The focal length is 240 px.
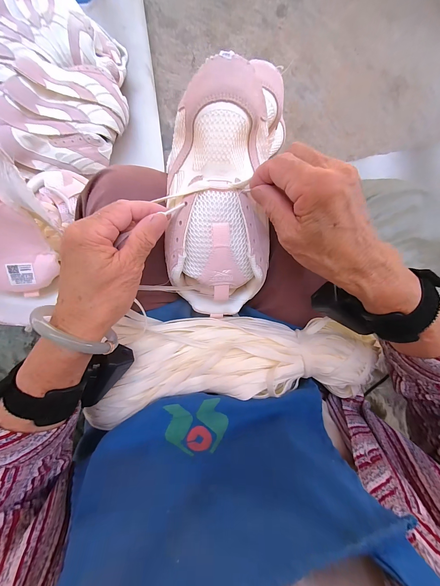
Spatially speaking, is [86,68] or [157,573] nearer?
[157,573]

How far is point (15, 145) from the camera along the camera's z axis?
47.4 cm

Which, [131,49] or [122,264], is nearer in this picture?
[122,264]

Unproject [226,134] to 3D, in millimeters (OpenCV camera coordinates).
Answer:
(5, -123, 186)

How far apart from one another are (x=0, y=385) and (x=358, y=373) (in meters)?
0.33

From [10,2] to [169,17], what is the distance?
0.35 meters

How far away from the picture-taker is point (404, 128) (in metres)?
0.72

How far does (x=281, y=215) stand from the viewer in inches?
7.53

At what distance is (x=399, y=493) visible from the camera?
0.579ft

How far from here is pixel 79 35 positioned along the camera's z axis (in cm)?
47.6

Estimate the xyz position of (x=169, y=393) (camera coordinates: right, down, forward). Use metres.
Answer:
(-0.057, 0.114, 0.270)

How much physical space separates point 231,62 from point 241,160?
2.52 inches

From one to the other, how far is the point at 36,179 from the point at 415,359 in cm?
51.3

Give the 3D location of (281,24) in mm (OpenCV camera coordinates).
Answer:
(165, -726, 647)

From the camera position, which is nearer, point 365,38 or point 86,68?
point 86,68

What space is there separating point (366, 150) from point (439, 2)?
49.0 centimetres

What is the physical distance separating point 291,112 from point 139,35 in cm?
41.9

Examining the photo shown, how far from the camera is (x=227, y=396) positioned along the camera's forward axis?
0.25 metres

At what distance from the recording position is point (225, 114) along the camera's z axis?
0.18 meters

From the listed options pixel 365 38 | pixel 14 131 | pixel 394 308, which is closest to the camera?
pixel 394 308

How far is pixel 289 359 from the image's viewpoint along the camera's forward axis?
0.26 m

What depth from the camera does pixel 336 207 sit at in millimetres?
159

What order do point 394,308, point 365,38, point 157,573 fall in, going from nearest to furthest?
point 157,573
point 394,308
point 365,38
